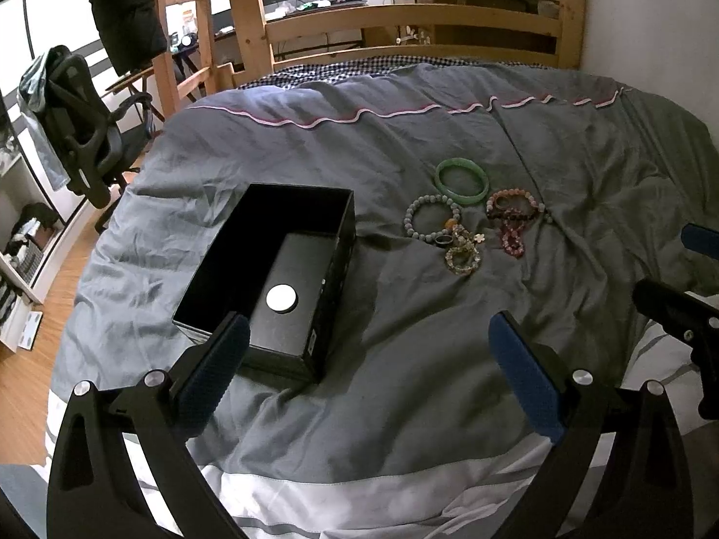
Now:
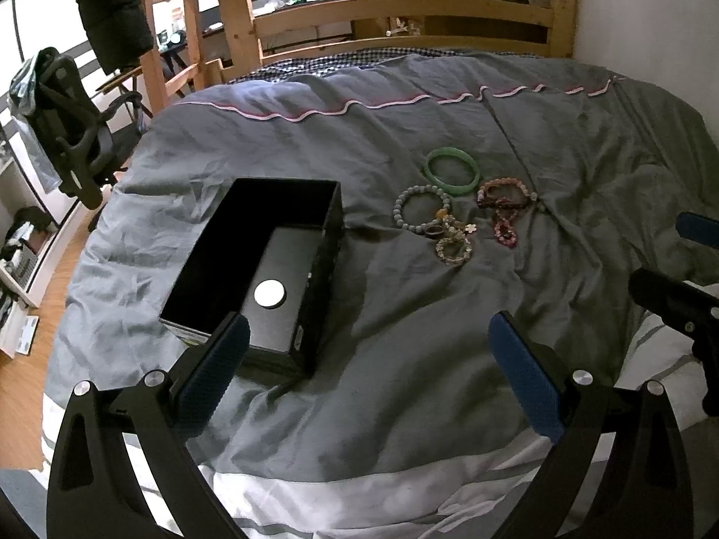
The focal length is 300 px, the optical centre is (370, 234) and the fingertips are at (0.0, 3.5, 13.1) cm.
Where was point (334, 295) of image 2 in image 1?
[344, 302]
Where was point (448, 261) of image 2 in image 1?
[457, 270]
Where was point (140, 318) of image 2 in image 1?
[150, 319]
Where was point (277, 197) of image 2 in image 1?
[290, 204]
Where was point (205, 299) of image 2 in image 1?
[217, 302]
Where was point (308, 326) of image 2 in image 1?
[319, 332]
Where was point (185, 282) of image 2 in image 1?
[198, 285]
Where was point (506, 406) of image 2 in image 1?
[509, 413]
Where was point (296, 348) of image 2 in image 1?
[310, 353]
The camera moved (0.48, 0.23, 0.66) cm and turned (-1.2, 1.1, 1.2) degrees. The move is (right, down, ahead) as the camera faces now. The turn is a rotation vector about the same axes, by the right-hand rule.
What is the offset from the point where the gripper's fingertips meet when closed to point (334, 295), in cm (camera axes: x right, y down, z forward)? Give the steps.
In image 1: (344, 302)
Lens distortion: small
With the camera's turn undone = (344, 302) rotated by (1.2, -1.1, -1.2) degrees = (340, 296)
Disparity in x = 340 − 334 = 6 px, too small to triangulate
Estimated depth ≈ 27.1 cm
Right of the camera = (x − centre x) × depth / focal length = (334 − 370) × 27.1 / 300 = -3.3 cm
Down from the camera = (y − centre y) × depth / focal length = (295 − 234) × 27.1 / 300 = 5.5 cm
From the fingertips = (right, down, depth) − fingertips = (-3.3, 5.5, 27.1) − (0.0, 3.5, 13.1) = (-3.3, 2.0, 14.0) cm
Is that point where the fingertips would close? no
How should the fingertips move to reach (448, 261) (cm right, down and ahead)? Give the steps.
In image 1: (457, 270)
Lens distortion: small
With the camera's turn undone = (457, 270) rotated by (1.2, -1.1, -1.2) degrees = (451, 262)
Disparity in x = 451 − 448 = 3 px, too small to triangulate
Estimated depth ≈ 28.3 cm
Right of the camera ≈ 7.5 cm
Down from the camera ≈ 2.6 cm
From the fingertips = (right, down, depth) − fingertips = (7.5, 2.6, 28.3) − (0.0, 3.5, 13.1) = (7.5, -0.9, 15.2) cm
Is that point where the fingertips would close? no
